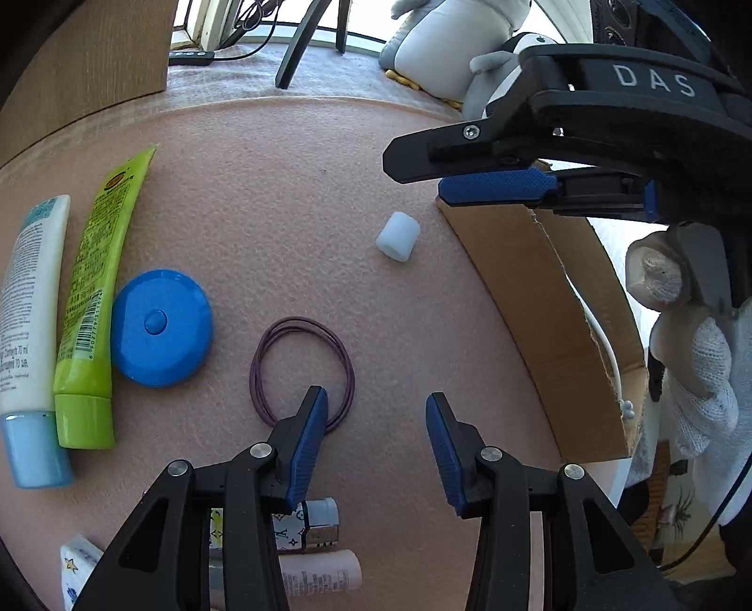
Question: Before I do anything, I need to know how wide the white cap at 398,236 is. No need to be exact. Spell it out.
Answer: two centimetres

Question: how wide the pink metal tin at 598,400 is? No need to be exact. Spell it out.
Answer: not in the image

